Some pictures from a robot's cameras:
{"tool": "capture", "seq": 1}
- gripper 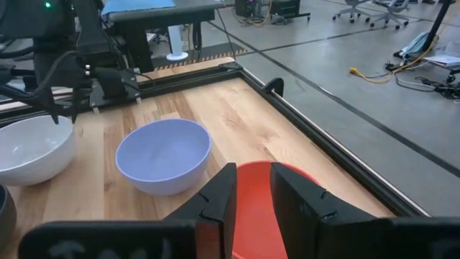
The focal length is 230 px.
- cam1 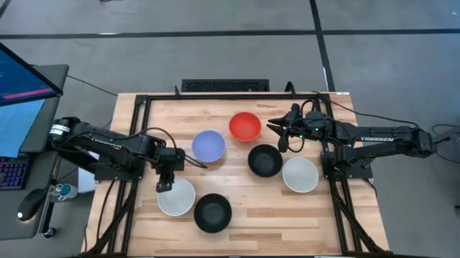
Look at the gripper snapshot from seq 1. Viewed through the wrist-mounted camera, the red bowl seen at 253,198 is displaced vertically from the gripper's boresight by 0.167 metres down.
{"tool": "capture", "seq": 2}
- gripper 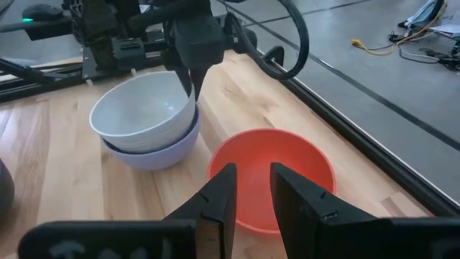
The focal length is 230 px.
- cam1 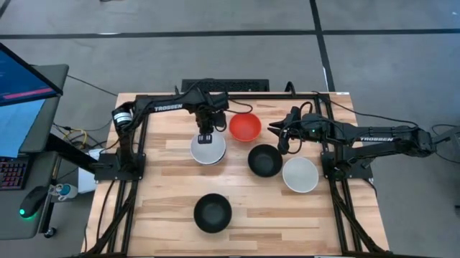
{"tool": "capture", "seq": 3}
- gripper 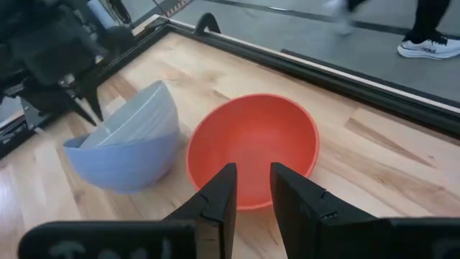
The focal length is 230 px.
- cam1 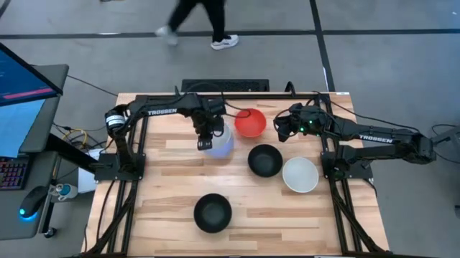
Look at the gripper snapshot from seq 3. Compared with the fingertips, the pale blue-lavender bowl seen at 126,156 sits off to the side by 0.127 metres to the left.
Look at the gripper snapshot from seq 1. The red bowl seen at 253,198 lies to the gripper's right.
